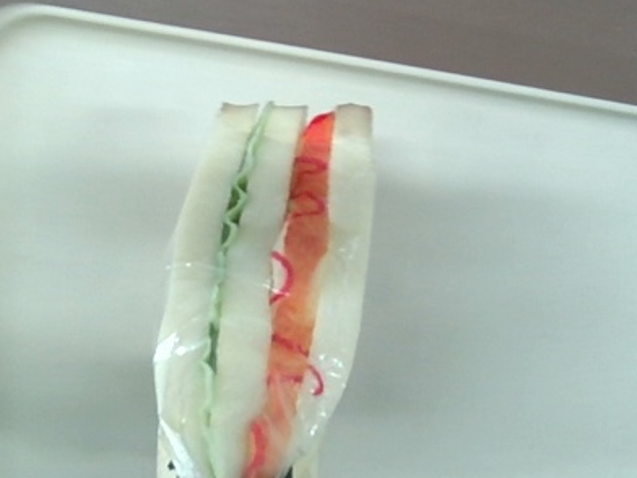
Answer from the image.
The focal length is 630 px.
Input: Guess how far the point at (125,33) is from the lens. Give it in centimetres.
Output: 24.0 cm
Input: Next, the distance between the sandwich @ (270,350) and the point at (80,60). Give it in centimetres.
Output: 15.9 cm
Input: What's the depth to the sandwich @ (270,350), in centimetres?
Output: 13.9 cm
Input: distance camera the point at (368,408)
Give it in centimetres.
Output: 29.2 cm
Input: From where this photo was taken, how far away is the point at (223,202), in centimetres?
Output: 15.1 cm
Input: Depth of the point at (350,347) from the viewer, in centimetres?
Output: 14.8 cm
